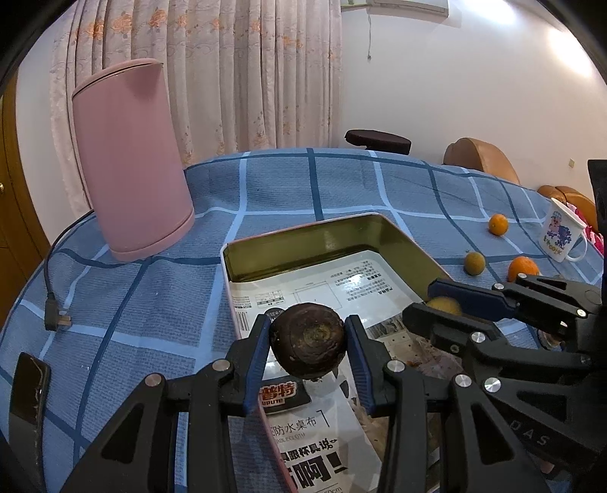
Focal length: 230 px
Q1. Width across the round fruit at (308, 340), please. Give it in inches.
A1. Roughly 1.5 inches.

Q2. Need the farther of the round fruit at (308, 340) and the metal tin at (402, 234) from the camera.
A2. The metal tin.

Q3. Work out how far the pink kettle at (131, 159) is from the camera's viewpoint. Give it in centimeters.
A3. Roughly 17.3 centimeters.

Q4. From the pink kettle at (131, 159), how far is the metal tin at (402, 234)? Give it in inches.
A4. Roughly 10.8 inches.

